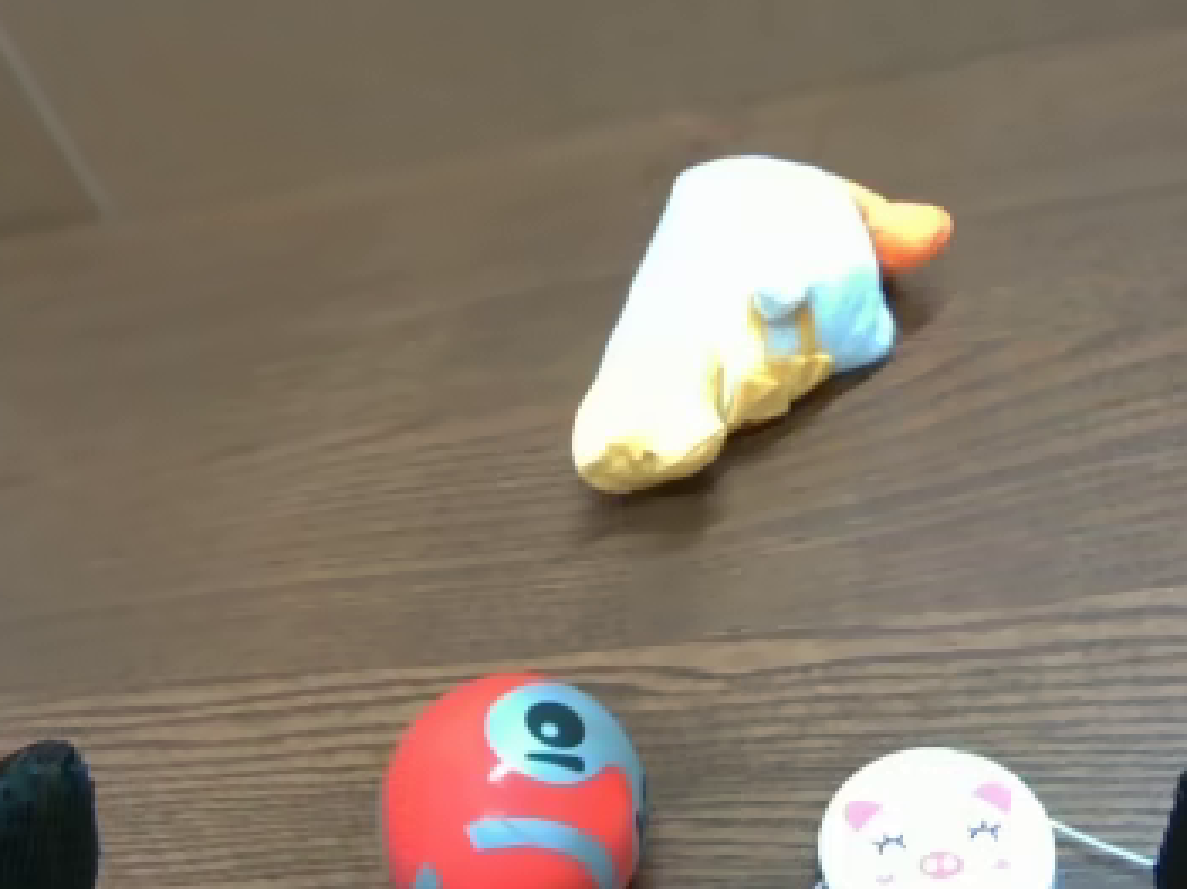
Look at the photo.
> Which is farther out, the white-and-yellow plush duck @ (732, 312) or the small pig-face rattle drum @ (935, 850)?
The white-and-yellow plush duck
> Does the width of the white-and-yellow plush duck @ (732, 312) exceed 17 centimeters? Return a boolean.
False
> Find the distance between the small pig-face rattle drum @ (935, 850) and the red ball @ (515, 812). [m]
Around 0.092 meters
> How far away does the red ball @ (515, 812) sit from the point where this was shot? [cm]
Around 21.9 centimeters
